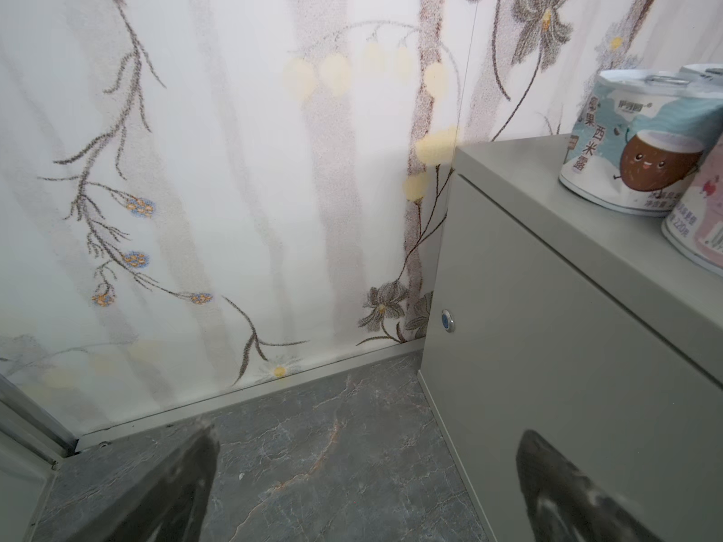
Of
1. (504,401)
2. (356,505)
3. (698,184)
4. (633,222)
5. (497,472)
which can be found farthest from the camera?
(356,505)

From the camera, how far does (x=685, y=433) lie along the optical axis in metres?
0.139

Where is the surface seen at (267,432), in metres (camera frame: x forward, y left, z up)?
(0.438, 0.135, -0.217)

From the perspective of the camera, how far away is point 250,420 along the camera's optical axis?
1.477 feet

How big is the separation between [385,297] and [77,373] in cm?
43.4

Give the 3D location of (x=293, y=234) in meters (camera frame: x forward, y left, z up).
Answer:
(0.392, 0.087, 0.045)

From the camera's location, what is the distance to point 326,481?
1.283 feet

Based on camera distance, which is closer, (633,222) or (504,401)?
(633,222)

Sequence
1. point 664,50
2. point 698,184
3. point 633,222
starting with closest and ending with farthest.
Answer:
point 698,184
point 633,222
point 664,50

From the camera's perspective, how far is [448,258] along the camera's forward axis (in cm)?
33.3

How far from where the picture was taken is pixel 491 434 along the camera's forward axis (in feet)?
1.006

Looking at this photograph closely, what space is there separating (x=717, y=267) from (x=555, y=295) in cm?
7.2

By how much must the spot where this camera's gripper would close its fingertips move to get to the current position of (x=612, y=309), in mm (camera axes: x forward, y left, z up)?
(67, -135, 31)

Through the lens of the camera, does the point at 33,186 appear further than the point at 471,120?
No

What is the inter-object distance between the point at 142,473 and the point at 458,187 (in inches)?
20.10

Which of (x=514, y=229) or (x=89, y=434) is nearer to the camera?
(x=514, y=229)

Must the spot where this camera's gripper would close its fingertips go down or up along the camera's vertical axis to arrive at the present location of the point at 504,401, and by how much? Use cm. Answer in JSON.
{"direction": "down", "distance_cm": 6.1}

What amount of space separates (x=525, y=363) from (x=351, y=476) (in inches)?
10.96

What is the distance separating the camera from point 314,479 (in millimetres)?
392

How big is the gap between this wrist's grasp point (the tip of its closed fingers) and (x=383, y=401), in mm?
401

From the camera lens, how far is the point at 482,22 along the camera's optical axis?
325mm

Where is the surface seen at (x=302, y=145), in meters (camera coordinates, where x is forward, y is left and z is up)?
(0.336, 0.066, 0.131)

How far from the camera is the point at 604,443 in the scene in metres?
0.181

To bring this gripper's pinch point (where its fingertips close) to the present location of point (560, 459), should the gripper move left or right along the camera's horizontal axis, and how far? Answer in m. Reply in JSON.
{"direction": "right", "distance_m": 0.050}

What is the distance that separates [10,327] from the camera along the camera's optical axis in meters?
0.340

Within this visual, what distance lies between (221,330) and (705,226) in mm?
482

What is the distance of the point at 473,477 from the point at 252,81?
0.474m
